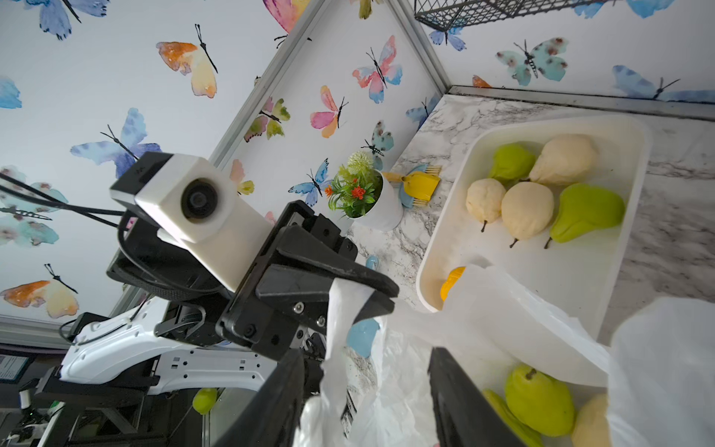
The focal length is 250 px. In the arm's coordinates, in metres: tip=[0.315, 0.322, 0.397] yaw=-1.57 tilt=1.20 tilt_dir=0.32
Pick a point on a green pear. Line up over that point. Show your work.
Green pear: pixel (540, 399)
Spot straight below the gripper: (526, 400)
Error right in the picture: about 0.014 m
Error up in the picture: about 0.002 m
Picture right, in the arm's axes = (cos(yaw), sin(yaw)) = (cos(-1.57), sin(-1.57)) = (0.001, -1.000)
Picture up, in the arm's axes = (-sin(yaw), cos(yaw)) = (1.000, 0.001)
Move = error right * picture right + error up * picture up = 0.014 * (0.001, -1.000) + 0.002 * (1.000, 0.001) = (0.002, -0.014) m
New position = tip + move = (0.315, 0.322) + (0.002, -0.014) = (0.317, 0.308) m
Length of the move = sqrt(0.002^2 + (-0.014)^2) = 0.014 m
Lined up before moving (within 0.02 m)? 0.014 < 0.02, so yes
